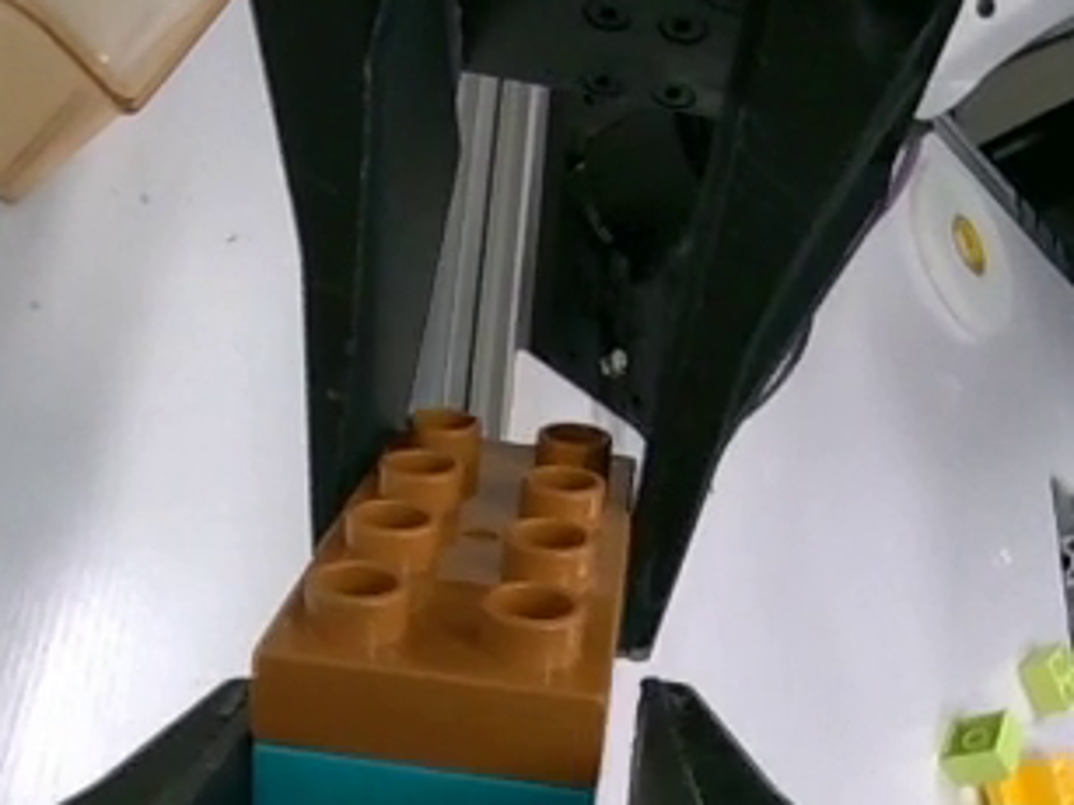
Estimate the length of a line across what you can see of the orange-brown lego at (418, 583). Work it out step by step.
True size ≈ 3.0 cm
Edges: (310, 569), (619, 611)
Size in the image = √((619 − 310)² + (611 − 569)²) = 312 px
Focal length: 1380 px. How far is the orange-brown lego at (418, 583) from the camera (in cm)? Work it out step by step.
Depth = focal length × true size / size in the image = 1380 × 3.0 / 312 = 13.3 cm
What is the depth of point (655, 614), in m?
0.168
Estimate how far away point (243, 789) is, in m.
0.126
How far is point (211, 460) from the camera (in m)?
0.418
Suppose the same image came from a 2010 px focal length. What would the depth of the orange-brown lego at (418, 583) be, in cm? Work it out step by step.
Depth = focal length × true size / size in the image = 2010 × 3.0 / 312 = 19.3 cm
